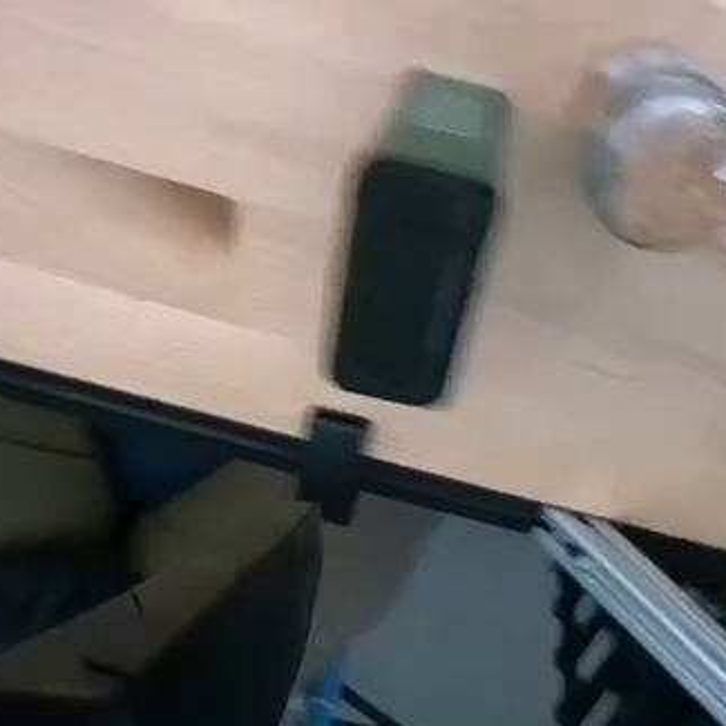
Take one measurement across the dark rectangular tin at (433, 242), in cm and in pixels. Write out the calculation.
Actual size ≈ 2.8 cm
Opposite edges: (351, 222), (484, 255)
Size in the image = √((484 - 351)² + (255 - 222)²) = 137 px
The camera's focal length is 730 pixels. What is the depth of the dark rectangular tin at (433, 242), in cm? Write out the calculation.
Distance from the camera = focal length × actual size / size in the image = 730 × 2.8 / 137 = 14.9 cm
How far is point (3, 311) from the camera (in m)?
0.262
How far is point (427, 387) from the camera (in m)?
0.171
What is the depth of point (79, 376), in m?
0.278
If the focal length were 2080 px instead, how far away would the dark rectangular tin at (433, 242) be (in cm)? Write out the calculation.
Distance from the camera = focal length × actual size / size in the image = 2080 × 2.8 / 137 = 42.5 cm
